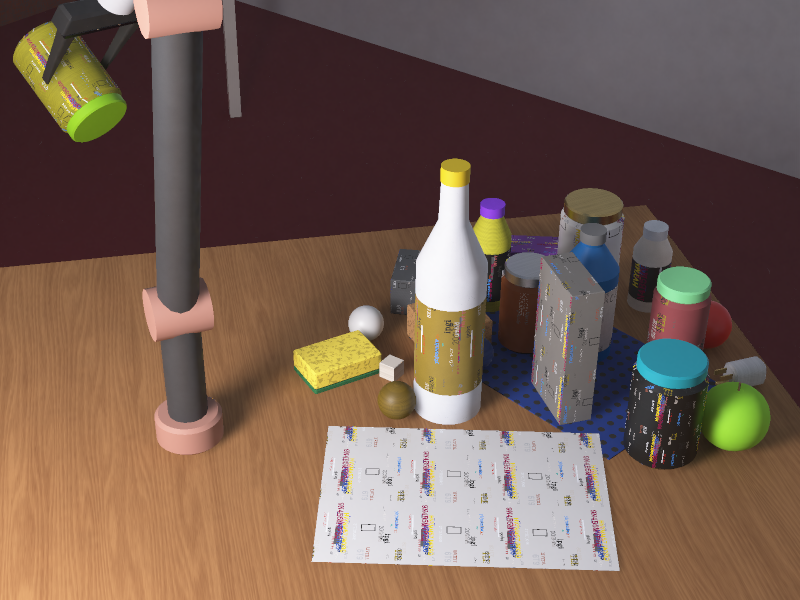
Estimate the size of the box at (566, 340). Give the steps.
True span: about 18.9 cm
Endpoints: (560, 424), (574, 254)
Span in pixels = sqrt((574 - 560)^2 + (424 - 254)^2) = 171 px
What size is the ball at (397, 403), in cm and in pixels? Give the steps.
True span: about 4.2 cm
Endpoints: (397, 381), (397, 419)
Span in pixels = 419 - 381 = 38 px
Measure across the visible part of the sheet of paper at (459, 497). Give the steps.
True span: about 29.5 cm
Endpoints: (320, 493), (608, 502)
Span in pixels = sqrt((608 - 320)^2 + (502 - 493)^2) = 288 px
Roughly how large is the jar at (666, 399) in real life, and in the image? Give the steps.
True span: about 13.8 cm
Endpoints: (655, 468), (676, 339)
Span in pixels = sqrt((676 - 655)^2 + (468 - 339)^2) = 131 px
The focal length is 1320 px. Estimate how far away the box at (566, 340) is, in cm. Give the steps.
Depth = focal length * true span / span in pixels = 1320 * 18.9 / 171 = 145.9 cm
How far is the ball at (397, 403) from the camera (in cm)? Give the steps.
Depth = focal length * true span / span in pixels = 1320 * 4.2 / 38 = 145.9 cm
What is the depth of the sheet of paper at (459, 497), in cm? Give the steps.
Depth = focal length * true span / span in pixels = 1320 * 29.5 / 288 = 135.2 cm
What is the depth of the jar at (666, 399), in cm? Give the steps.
Depth = focal length * true span / span in pixels = 1320 * 13.8 / 131 = 139.1 cm
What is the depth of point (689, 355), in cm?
135.9
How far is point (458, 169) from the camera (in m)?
1.318
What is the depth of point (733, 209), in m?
3.727
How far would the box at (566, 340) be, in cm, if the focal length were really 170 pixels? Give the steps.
Depth = focal length * true span / span in pixels = 170 * 18.9 / 171 = 18.8 cm
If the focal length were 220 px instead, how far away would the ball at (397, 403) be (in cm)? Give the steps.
Depth = focal length * true span / span in pixels = 220 * 4.2 / 38 = 24.3 cm
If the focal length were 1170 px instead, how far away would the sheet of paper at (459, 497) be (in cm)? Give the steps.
Depth = focal length * true span / span in pixels = 1170 * 29.5 / 288 = 119.8 cm
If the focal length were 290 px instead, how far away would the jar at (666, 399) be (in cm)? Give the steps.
Depth = focal length * true span / span in pixels = 290 * 13.8 / 131 = 30.5 cm
